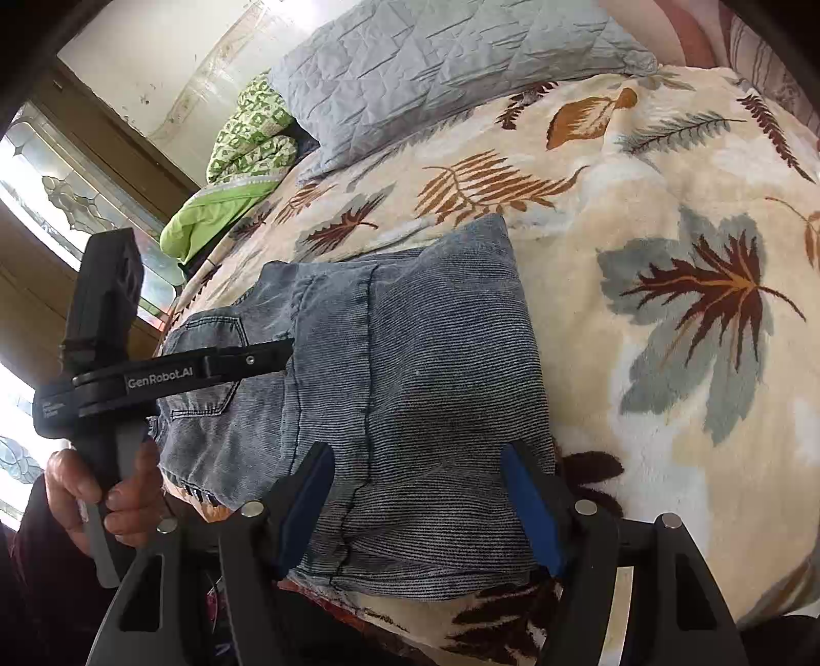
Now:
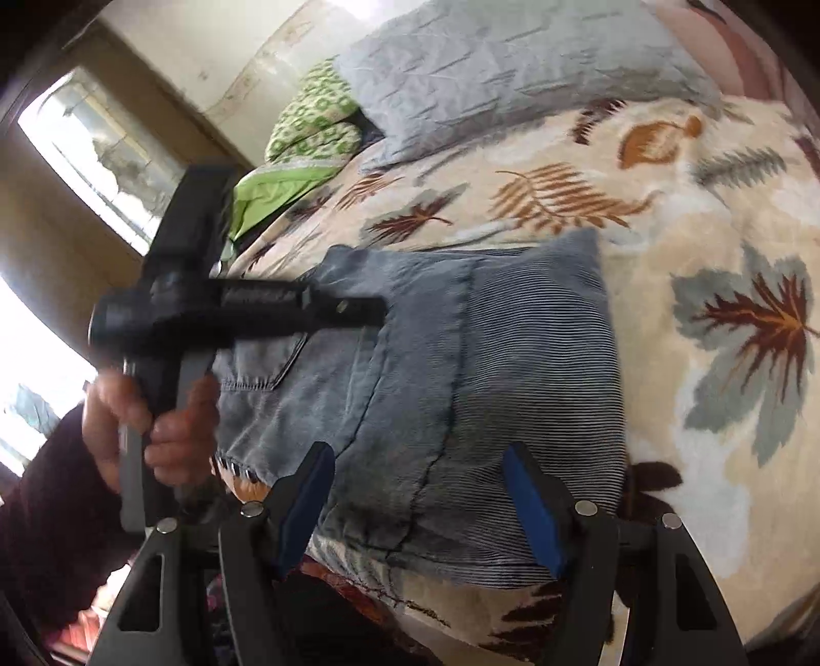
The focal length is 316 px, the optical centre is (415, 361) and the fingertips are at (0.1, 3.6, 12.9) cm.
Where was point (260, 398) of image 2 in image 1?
[211, 423]
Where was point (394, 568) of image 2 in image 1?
[340, 591]
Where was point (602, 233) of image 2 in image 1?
[523, 217]
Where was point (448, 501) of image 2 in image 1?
[375, 521]
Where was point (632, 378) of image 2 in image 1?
[558, 366]
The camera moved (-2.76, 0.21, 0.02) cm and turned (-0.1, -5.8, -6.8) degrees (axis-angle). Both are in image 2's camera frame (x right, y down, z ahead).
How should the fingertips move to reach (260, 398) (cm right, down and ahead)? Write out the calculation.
In image 1: (211, 423)
Lens distortion: too large to triangulate
Depth by eye ≈ 26.8 cm
Right of the camera ≈ -14.5 cm
Down from the camera ≈ 3.4 cm
From the fingertips = (right, down, depth) − fingertips = (-14.5, 3.4, 26.8) − (0.1, 3.6, 12.9) = (-14.6, -0.2, 13.9) cm
Between the fingers? no
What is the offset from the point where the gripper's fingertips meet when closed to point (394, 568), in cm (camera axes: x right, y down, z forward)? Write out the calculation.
In image 1: (340, 591)
Lens distortion: too large to triangulate
Depth by eye ≈ 15.2 cm
Right of the camera ≈ -1.2 cm
Down from the camera ≈ 11.9 cm
From the fingertips = (right, down, depth) − fingertips = (-1.2, 11.9, 15.2) − (0.1, 3.6, 12.9) = (-1.3, 8.3, 2.3) cm
Between the fingers? no
